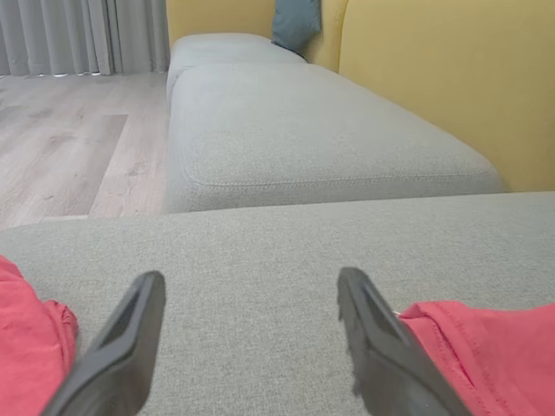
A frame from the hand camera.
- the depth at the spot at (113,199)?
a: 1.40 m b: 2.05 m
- a: 1.40 m
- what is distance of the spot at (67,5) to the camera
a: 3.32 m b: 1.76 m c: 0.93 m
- a: 3.32 m
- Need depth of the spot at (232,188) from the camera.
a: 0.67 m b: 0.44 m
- a: 0.67 m
